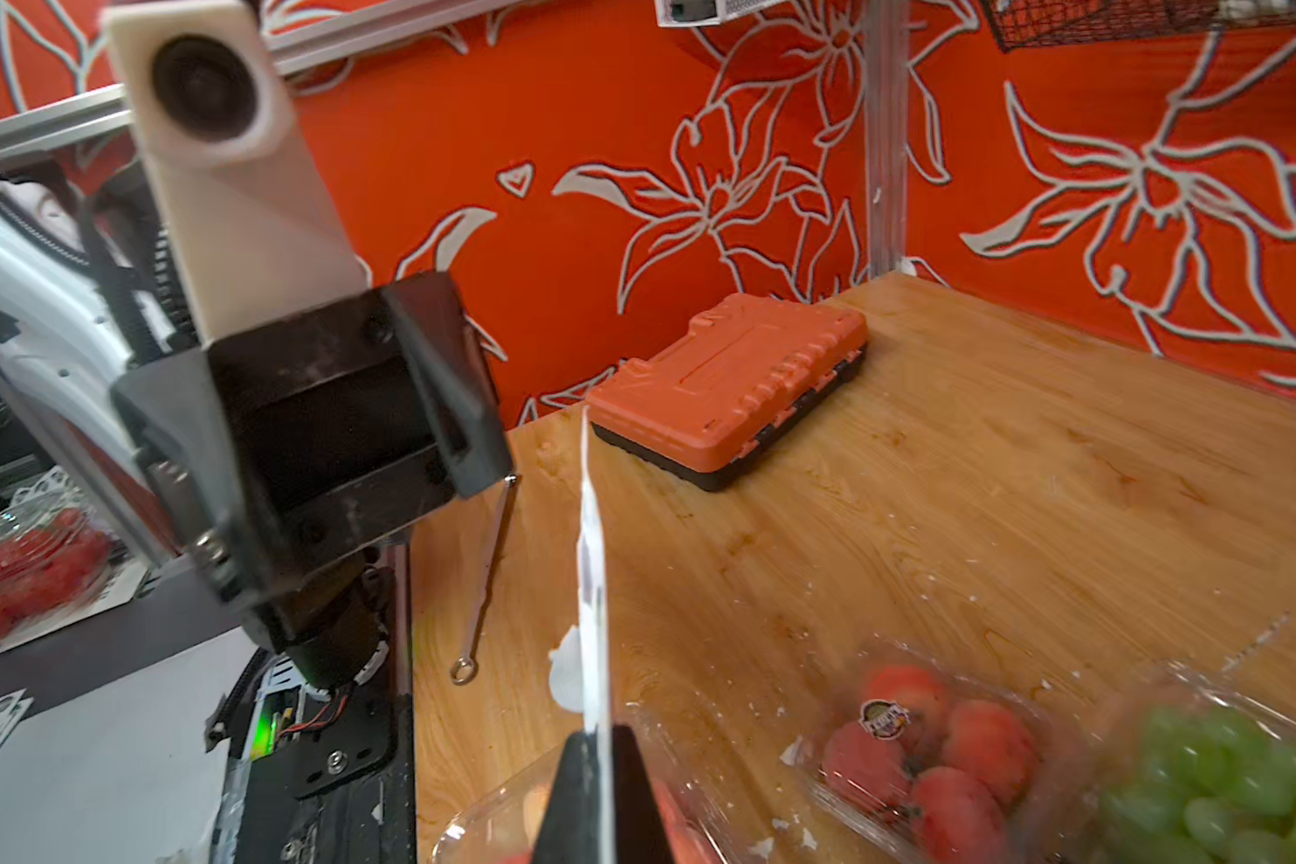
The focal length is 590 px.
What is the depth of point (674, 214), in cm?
75.8
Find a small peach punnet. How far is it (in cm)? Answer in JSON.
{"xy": [952, 788], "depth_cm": 27.7}
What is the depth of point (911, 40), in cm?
71.1
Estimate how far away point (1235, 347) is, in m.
0.508
